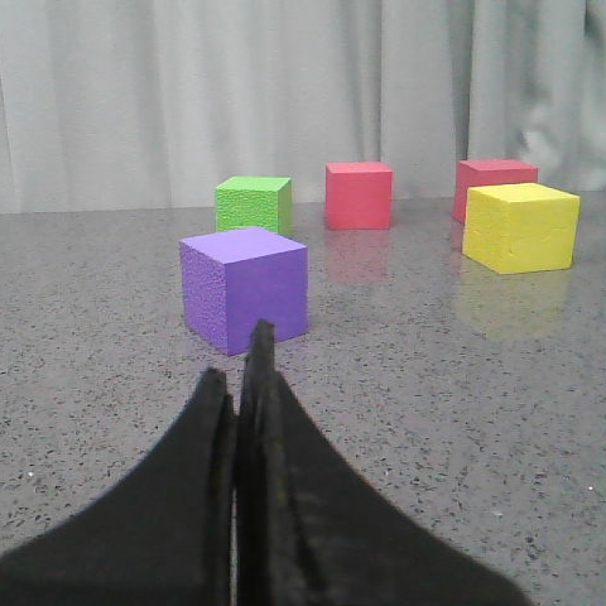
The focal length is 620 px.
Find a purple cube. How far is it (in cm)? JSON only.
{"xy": [243, 274], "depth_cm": 35.9}
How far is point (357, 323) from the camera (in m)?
0.412
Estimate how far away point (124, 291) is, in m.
0.483
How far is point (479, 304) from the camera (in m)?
0.440
